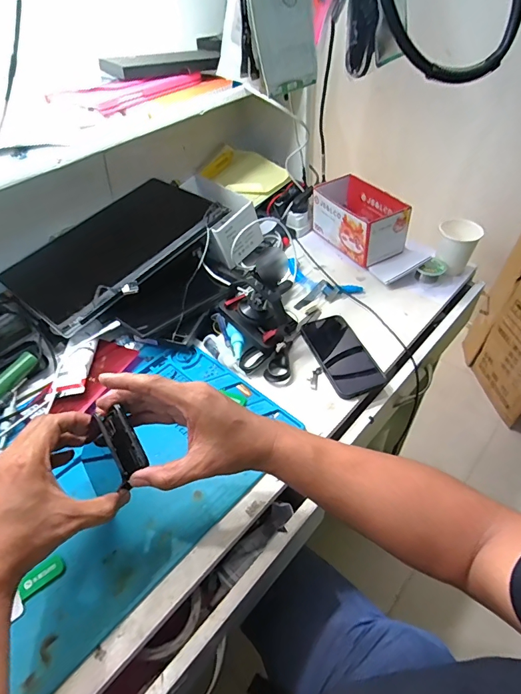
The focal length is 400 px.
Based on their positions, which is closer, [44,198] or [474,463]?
[44,198]

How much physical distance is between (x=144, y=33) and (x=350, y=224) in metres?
0.50

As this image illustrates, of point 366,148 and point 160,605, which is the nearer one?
point 160,605

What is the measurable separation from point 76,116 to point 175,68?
18.0 centimetres

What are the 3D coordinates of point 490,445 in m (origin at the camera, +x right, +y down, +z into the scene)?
(0.759, 0.327, 1.338)

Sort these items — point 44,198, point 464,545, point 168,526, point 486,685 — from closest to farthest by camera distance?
point 486,685
point 464,545
point 168,526
point 44,198

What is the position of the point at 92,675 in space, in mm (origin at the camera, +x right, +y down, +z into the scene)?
(-153, 299, 368)

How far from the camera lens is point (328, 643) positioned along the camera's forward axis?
534 mm

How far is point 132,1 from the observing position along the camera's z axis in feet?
2.23

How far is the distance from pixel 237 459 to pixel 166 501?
0.16 meters

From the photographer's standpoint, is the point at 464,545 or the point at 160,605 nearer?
the point at 464,545

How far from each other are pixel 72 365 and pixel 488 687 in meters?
0.55

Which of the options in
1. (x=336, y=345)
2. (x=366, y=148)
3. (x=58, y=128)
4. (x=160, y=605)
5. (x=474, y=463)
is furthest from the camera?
(x=366, y=148)

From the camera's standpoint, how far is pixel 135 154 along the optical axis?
0.79 metres

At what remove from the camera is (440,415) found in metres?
1.39

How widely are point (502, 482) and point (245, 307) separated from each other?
1.22 meters

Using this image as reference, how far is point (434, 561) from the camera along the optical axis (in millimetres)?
375

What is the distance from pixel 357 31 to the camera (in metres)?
0.58

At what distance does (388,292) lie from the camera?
704 millimetres

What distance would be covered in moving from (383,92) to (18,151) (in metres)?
1.31

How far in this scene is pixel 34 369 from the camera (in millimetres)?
612

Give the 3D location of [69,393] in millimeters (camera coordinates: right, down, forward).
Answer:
(-262, 64, 555)

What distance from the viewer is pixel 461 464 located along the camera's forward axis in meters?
1.39
